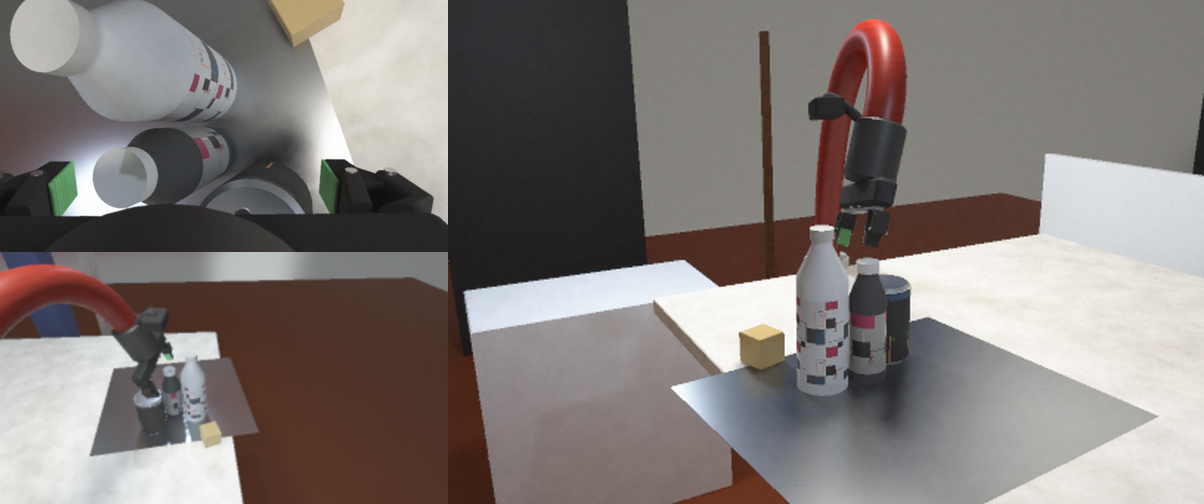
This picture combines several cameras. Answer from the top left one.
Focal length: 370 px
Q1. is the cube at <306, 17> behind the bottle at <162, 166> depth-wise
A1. yes

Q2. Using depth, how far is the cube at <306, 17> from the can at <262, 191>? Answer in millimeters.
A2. About 138 mm, straight-line.

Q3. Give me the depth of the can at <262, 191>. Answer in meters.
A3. Around 0.218 m.

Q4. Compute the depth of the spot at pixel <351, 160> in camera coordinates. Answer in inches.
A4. 12.3 in, roughly.

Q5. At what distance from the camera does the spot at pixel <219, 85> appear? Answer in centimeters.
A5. Maybe 27.1 cm.

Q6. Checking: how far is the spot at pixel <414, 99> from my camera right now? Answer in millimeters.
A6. 301 mm.

